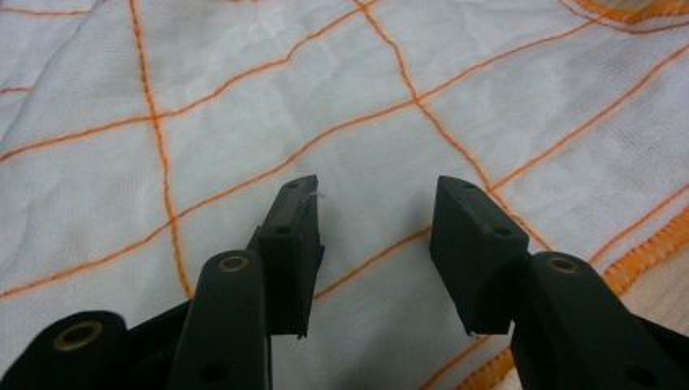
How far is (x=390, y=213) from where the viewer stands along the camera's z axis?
0.376ft

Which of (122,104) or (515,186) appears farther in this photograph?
(122,104)

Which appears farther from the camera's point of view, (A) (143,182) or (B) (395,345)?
(A) (143,182)

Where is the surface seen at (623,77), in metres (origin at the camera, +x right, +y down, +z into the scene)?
(0.110, -0.046, 0.137)

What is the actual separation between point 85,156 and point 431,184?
12.5 cm

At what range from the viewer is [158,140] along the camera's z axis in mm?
130

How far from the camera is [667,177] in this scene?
0.385ft

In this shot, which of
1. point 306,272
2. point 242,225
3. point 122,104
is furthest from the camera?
point 122,104

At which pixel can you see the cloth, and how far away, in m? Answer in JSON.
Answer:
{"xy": [244, 122], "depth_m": 0.133}

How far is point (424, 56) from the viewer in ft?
0.475

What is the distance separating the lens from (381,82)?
5.48 inches

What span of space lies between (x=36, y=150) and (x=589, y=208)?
19.6 cm

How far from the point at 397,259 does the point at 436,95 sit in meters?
0.068

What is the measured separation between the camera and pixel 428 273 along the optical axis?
9.5cm

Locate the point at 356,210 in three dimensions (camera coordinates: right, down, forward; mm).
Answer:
(5, 5, 116)

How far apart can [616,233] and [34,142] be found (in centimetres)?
20.5

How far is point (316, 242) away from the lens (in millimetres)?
92

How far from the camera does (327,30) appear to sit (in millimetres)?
153
